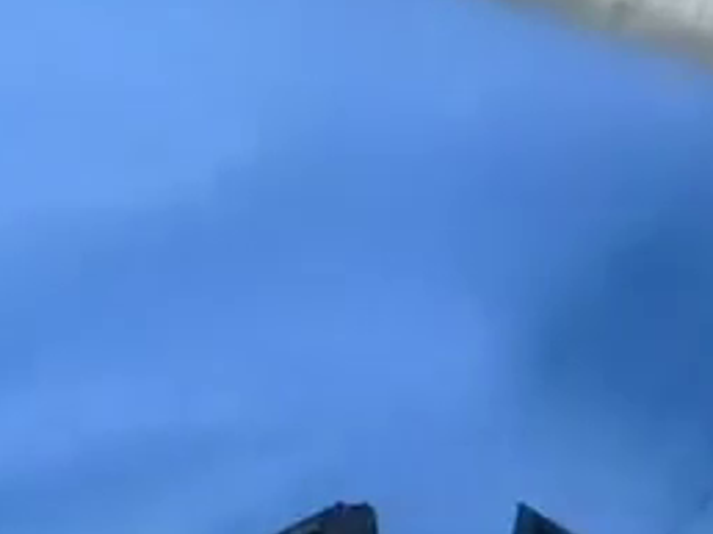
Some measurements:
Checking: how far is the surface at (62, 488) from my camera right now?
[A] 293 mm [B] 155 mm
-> [B] 155 mm
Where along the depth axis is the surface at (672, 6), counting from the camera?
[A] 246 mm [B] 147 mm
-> [B] 147 mm
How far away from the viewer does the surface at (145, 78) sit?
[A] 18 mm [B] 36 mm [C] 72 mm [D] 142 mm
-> [D] 142 mm
